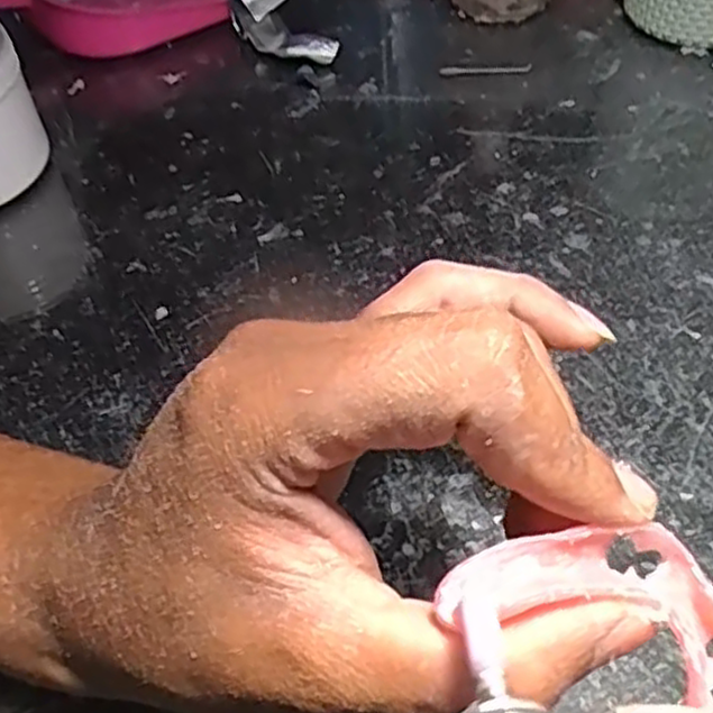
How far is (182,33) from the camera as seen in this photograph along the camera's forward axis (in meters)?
0.496

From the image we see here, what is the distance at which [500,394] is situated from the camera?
122 mm

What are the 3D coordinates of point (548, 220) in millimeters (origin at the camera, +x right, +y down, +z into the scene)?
(85, -60, 360)

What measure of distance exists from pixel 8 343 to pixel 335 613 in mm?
238

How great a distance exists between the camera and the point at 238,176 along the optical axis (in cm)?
38.9

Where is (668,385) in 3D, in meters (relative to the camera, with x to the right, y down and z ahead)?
(0.114, 0.011, 0.296)

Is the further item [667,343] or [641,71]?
[641,71]

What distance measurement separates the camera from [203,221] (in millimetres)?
373

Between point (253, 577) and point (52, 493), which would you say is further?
point (52, 493)

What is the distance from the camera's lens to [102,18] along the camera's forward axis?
0.482m

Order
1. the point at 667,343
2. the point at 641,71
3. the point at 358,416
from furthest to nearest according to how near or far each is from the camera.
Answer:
the point at 641,71 > the point at 667,343 > the point at 358,416

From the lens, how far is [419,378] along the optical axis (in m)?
0.124

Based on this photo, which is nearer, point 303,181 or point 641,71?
point 303,181

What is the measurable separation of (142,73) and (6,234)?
0.142 meters

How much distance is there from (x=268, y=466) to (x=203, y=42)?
41.0 centimetres

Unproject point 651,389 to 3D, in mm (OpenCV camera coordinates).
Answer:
(108, 12, 295)

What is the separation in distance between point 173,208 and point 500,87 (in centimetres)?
18.6

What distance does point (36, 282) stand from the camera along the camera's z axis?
355 millimetres

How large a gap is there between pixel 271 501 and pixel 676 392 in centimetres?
20.2

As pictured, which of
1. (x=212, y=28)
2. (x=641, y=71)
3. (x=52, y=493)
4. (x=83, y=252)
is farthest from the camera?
(x=212, y=28)

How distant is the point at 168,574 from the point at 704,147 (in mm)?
340

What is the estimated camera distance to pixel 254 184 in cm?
38.8

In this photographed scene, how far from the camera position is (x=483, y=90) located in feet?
1.419
